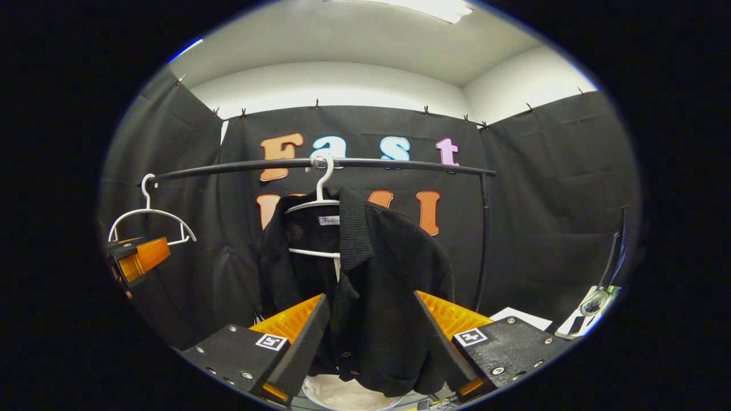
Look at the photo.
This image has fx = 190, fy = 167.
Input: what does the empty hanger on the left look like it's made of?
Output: it looks like it's made of white plastic.
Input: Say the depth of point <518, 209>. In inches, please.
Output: 44 inches.
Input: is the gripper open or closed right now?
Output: it's open
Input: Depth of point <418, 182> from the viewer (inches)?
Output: 46 inches.
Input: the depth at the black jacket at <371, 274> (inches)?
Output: 10 inches.
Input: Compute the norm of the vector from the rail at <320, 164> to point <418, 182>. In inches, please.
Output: 38 inches.
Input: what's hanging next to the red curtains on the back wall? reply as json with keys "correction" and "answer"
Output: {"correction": "the curtains on the back wall are black, not red", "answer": "a dark piece of clothing on a white hanger is in front of them"}
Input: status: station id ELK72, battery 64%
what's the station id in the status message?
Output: the station id is ELK72.
